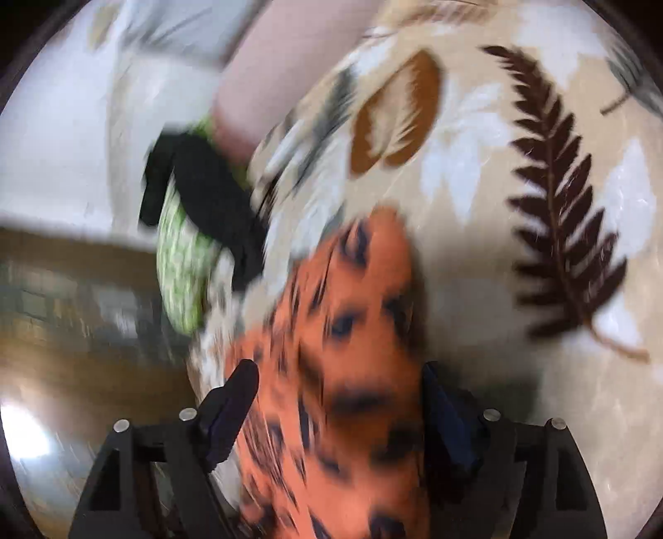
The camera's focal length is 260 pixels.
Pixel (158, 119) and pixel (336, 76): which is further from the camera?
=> pixel (158, 119)
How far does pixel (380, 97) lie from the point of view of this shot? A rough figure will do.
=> about 9 inches
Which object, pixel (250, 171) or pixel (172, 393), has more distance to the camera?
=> pixel (172, 393)
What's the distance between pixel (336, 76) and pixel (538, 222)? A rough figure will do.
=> about 14 inches
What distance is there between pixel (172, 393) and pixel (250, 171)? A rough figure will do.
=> about 40 inches
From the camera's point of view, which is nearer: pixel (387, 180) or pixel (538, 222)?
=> pixel (538, 222)
